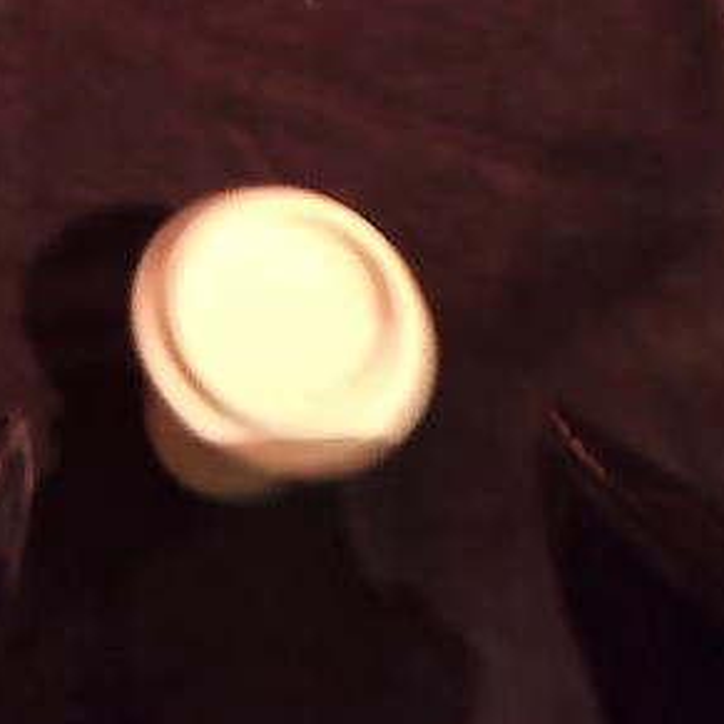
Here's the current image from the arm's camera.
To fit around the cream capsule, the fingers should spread 3.6 cm.
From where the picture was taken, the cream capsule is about 13.2 cm away.
